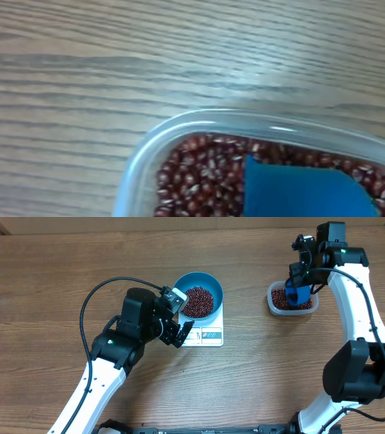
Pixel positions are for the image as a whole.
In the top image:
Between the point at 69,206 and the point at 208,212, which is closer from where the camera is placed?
the point at 208,212

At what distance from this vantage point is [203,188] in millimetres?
202

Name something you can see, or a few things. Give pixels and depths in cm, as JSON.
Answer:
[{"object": "beans", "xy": [188, 199], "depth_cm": 20.4}]

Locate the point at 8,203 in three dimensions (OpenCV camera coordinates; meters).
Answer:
(-0.118, 0.063, 0.267)

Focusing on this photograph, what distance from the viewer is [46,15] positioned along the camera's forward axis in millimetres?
264

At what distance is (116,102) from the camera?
25.7 cm

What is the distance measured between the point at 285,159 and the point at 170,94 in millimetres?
91

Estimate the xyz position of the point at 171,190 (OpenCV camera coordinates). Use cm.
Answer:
(-1.0, 4.4, 20.5)

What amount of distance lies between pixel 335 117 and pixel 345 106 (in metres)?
0.010

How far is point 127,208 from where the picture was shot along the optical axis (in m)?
0.181

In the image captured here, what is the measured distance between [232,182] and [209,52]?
0.297 feet

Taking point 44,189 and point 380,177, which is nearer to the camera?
point 380,177

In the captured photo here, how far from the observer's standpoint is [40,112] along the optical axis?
0.869 feet

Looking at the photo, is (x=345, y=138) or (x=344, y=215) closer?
(x=344, y=215)

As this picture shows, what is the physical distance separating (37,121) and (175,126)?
0.416ft

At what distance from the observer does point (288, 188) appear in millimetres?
125

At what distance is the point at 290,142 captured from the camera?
0.180 metres

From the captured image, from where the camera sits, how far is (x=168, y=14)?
25.3cm
